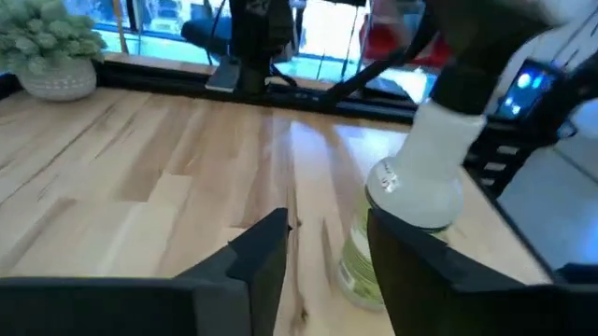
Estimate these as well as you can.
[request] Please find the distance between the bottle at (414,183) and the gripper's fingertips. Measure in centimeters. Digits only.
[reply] 10.5
